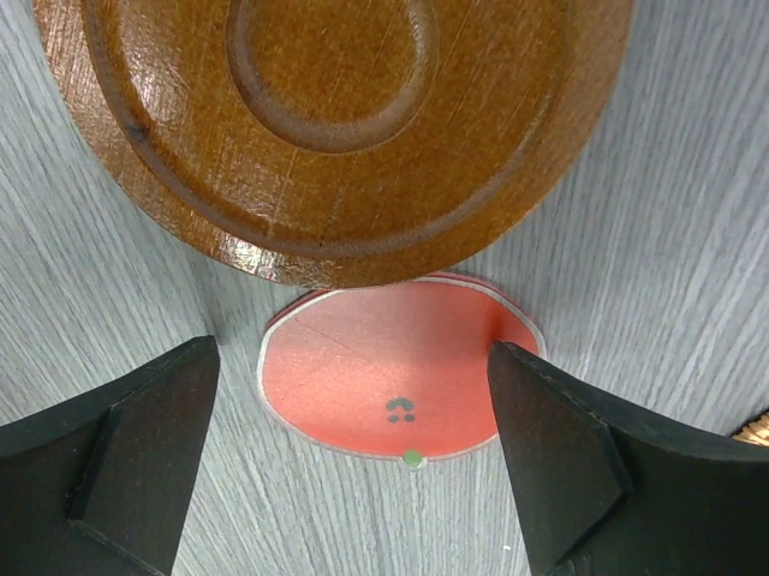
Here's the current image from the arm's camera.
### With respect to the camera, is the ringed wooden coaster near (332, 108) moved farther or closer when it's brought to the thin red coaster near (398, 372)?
Farther.

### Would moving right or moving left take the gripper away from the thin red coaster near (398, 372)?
Left.

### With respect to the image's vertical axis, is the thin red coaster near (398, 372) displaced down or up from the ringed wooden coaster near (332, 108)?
Down.

